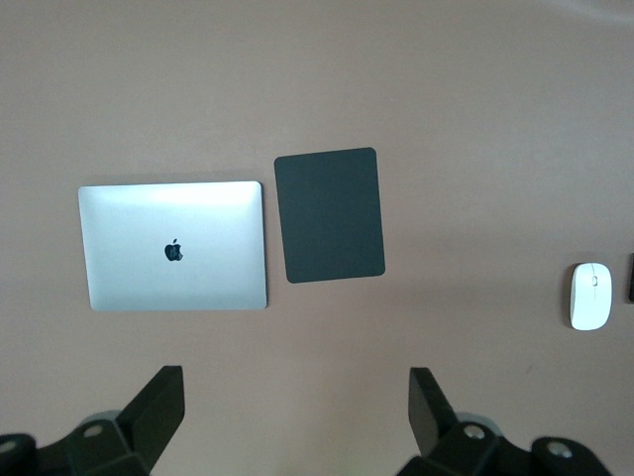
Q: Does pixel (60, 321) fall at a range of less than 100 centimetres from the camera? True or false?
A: true
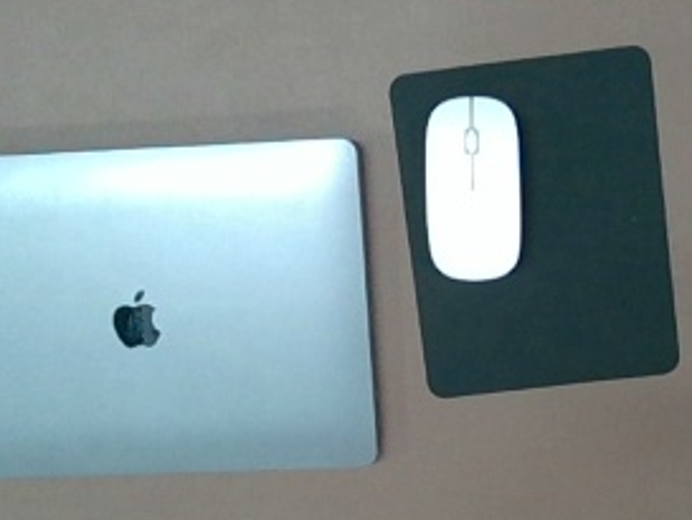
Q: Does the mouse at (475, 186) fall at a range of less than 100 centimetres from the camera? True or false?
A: true
